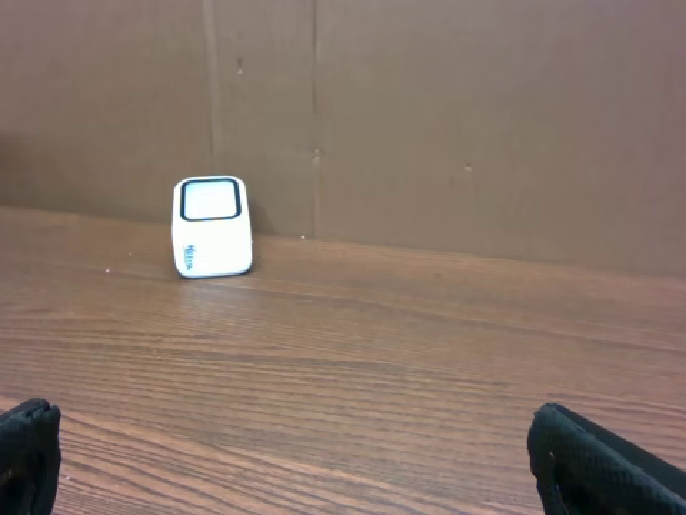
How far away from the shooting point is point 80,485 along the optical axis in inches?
11.21

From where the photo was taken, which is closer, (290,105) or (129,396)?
(129,396)

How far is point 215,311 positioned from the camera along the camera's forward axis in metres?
0.478

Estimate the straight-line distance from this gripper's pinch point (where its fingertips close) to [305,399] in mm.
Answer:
285

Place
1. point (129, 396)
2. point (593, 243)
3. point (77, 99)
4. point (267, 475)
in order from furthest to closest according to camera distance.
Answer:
1. point (77, 99)
2. point (593, 243)
3. point (129, 396)
4. point (267, 475)

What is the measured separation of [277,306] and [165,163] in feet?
1.038

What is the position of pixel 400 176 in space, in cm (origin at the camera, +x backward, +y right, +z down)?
(-59.8, 7.2, -10.3)

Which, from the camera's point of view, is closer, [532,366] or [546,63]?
[532,366]

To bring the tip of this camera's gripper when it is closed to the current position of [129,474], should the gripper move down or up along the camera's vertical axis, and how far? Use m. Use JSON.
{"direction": "down", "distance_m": 0.109}

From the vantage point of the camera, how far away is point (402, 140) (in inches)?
22.75

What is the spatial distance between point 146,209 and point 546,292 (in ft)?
1.871

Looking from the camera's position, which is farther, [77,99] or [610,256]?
[77,99]

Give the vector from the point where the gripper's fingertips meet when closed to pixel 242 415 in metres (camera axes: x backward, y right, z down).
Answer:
(-0.253, -0.069, 0.086)

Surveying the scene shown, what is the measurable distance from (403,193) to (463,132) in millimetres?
104

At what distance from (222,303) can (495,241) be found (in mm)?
352

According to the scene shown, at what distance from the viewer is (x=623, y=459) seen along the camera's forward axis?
0.241 ft

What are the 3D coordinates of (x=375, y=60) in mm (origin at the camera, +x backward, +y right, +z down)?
(-545, 37, -230)

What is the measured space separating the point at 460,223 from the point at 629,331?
0.718ft

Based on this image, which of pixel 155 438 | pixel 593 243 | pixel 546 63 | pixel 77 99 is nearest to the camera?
pixel 155 438

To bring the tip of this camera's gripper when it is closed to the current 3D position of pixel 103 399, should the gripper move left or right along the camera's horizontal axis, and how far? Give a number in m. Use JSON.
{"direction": "left", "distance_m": 0.182}

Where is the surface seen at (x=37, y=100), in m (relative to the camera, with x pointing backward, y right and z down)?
(-0.659, -0.459, -0.236)

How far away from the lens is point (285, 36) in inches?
21.75

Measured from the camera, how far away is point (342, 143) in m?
0.595

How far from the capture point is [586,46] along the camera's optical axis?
1.638 ft

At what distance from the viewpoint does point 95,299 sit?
48.8cm

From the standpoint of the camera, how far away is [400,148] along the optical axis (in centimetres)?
58.2

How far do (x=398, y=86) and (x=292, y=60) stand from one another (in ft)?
0.437
